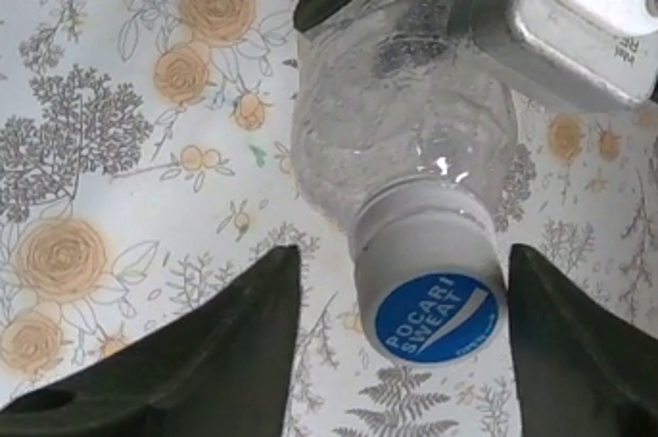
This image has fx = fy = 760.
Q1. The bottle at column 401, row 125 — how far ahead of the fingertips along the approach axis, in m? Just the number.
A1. 0.036

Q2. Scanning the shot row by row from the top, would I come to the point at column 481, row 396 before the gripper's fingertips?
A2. no

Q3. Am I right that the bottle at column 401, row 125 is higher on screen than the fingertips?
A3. yes

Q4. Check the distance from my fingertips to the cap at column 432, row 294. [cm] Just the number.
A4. 1.0

